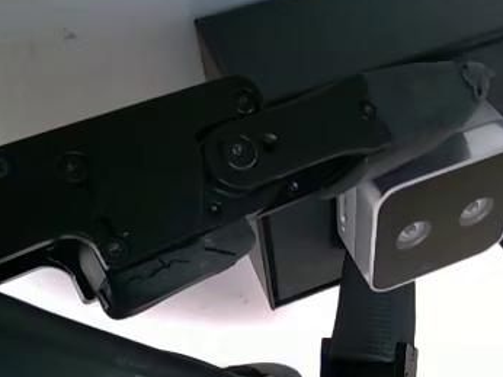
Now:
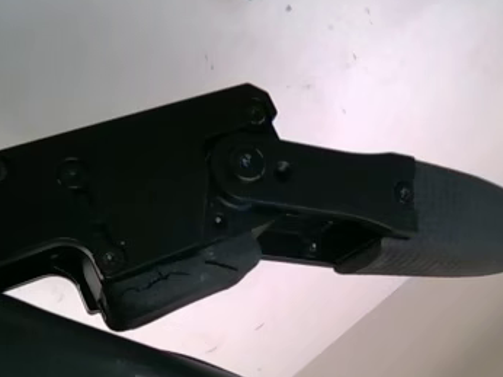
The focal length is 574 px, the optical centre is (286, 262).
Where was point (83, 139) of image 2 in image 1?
on the gripper
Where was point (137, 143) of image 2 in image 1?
on the gripper
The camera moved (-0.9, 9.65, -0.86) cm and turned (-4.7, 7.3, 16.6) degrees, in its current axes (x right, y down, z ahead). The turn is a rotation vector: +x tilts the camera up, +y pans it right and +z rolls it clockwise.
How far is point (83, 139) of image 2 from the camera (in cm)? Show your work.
Match in image 1: it moves with the camera, so can't triangulate
Depth by eye ≈ 7.8 cm
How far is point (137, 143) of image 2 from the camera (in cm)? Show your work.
Match in image 1: it moves with the camera, so can't triangulate
Depth by eye ≈ 8.1 cm
